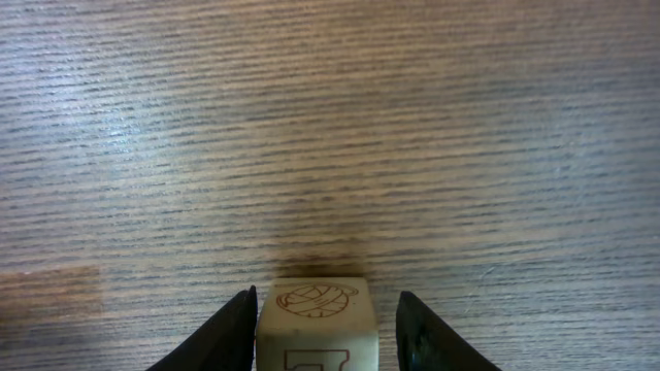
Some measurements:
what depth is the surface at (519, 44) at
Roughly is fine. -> 97 millimeters.
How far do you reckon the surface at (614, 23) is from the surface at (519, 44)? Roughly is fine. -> 28 millimeters.
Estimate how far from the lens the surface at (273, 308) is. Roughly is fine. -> 91 millimeters.
